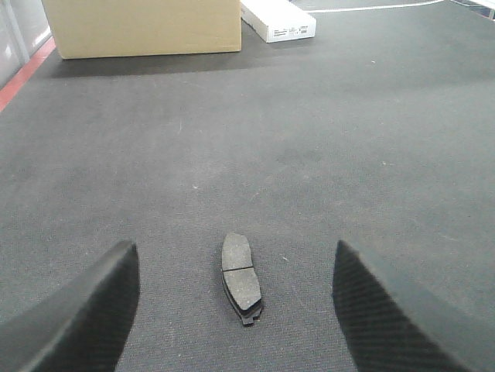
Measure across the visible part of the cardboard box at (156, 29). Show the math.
Actual size ≈ 44.2 cm
Edge pixels: (52, 29), (240, 29)
Size in the image = 240 - 52 = 188 px
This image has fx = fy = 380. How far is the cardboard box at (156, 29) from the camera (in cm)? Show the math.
Depth = focal length × actual size / size in the image = 380 × 44.2 / 188 = 89.3 cm
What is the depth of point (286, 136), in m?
0.63
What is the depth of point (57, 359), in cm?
6.5
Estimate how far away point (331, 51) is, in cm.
95.0
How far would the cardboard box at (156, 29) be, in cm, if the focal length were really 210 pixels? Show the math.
Depth = focal length × actual size / size in the image = 210 × 44.2 / 188 = 49.4 cm
